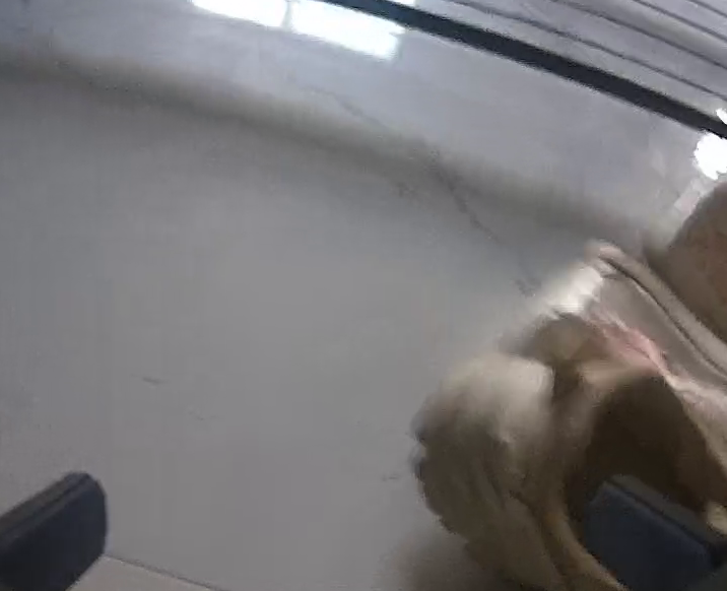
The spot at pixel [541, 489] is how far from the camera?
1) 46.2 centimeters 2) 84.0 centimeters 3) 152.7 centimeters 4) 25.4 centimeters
4
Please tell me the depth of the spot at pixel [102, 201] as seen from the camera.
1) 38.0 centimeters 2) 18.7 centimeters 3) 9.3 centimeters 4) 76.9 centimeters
1
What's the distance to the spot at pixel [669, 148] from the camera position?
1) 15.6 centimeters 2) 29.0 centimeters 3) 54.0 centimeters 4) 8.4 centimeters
3
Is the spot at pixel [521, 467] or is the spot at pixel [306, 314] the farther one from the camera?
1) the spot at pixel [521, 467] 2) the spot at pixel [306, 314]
2
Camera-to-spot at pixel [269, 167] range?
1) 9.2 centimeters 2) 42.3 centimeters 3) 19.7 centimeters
2
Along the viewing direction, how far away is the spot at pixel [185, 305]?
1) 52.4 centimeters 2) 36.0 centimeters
2
